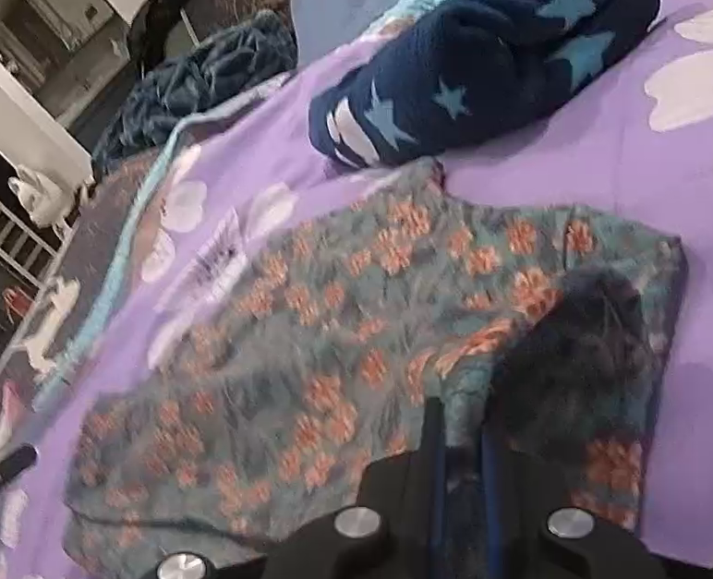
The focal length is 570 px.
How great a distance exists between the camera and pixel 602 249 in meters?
0.223

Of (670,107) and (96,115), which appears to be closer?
(670,107)

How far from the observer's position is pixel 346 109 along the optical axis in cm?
47.1

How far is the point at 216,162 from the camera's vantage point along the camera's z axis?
2.598 feet

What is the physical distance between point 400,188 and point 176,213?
0.528m

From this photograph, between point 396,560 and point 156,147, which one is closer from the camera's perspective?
point 396,560

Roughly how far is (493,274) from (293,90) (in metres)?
0.585

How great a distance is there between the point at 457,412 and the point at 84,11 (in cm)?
442.0

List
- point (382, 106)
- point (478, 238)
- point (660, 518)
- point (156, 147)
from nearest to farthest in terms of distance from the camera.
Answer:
1. point (660, 518)
2. point (478, 238)
3. point (382, 106)
4. point (156, 147)

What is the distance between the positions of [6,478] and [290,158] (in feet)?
1.615

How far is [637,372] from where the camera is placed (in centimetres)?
17.7

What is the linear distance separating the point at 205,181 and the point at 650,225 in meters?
0.687

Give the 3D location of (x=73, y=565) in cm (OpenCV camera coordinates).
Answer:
(-26.3, 24.2, 41.8)

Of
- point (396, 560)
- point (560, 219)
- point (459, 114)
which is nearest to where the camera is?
point (396, 560)

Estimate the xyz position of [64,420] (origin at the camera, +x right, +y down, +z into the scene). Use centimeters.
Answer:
(-38.5, 16.8, 65.2)

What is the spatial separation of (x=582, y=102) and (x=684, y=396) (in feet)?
0.677

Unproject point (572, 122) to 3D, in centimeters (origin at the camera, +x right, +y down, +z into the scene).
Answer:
(12.2, -9.7, 29.8)

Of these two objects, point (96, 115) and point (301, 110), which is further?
point (96, 115)

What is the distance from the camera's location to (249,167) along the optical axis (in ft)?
2.457

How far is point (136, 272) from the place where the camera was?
2.587ft

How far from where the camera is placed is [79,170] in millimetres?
2879

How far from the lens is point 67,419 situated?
2.125 feet

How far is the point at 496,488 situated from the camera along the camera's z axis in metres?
0.083
